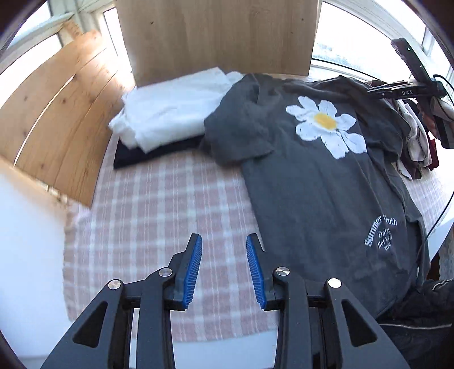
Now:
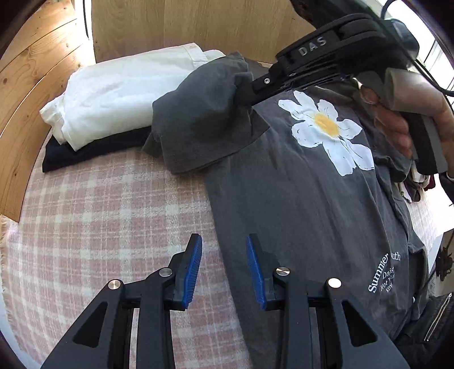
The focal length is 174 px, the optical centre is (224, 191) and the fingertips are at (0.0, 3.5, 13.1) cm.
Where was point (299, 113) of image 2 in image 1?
[302, 115]
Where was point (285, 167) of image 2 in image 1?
[292, 158]
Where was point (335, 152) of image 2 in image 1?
[331, 142]
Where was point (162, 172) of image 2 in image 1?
[212, 163]
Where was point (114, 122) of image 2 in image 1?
[176, 133]
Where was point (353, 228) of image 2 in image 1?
[348, 198]
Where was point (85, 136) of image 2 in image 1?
[154, 143]
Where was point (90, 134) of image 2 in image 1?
[158, 142]
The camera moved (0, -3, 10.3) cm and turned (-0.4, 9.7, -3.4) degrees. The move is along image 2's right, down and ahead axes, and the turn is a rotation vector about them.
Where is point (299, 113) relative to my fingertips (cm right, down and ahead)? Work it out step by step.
Same point in image 1: (302, 115)
Lens distortion: too large to triangulate
Depth by eye: about 24.7 cm
Right of the camera: about 12.4 cm
Down from the camera: about -12.7 cm
From the fingertips = (right, down, depth) - fingertips = (12.4, -12.7, 24.7) - (0.0, 3.5, 13.1) = (12.4, -16.2, 11.6) cm
Between the fingers? no
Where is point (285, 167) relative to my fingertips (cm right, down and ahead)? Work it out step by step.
Same point in image 1: (292, 158)
Lens distortion: too large to triangulate
Depth by eye: about 19.3 cm
Right of the camera: about 7.1 cm
Down from the camera: about -2.8 cm
From the fingertips = (right, down, depth) - fingertips = (7.1, -2.8, 19.3) - (0.0, 3.5, 13.1) = (7.1, -6.3, 6.2) cm
Between the fingers? no
